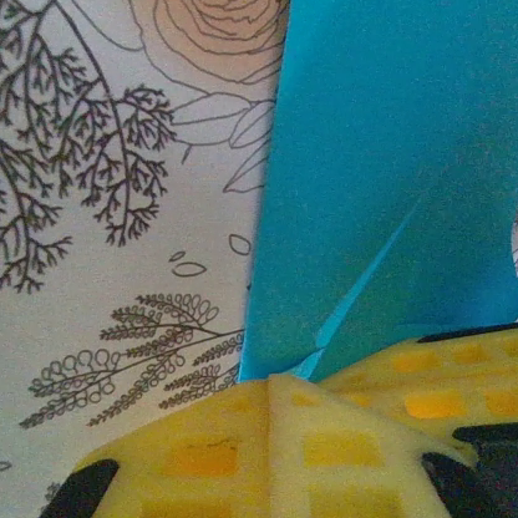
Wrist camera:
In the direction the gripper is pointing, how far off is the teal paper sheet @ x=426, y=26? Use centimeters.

3.5 cm

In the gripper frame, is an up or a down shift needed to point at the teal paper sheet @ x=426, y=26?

up

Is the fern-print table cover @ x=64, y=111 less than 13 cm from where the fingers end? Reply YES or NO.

YES

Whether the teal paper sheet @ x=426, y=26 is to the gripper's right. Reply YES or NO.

YES

